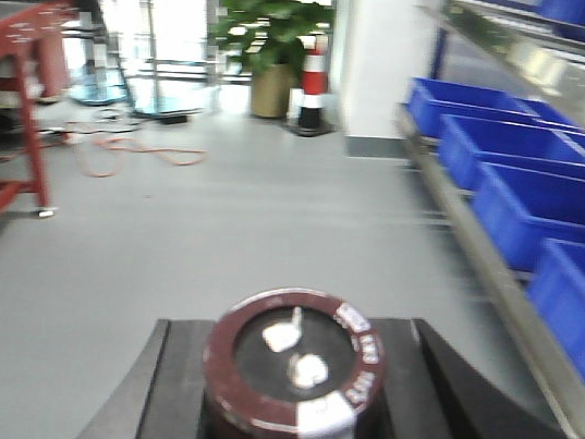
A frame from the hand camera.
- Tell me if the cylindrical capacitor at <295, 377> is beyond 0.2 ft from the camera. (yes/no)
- Yes.
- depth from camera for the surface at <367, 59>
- 8.4 ft.
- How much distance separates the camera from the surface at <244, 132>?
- 9.8 ft.
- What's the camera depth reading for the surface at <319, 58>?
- 9.5 ft.
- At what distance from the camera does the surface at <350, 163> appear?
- 8.9 ft.
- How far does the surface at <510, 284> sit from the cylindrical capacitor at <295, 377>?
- 4.8 ft.
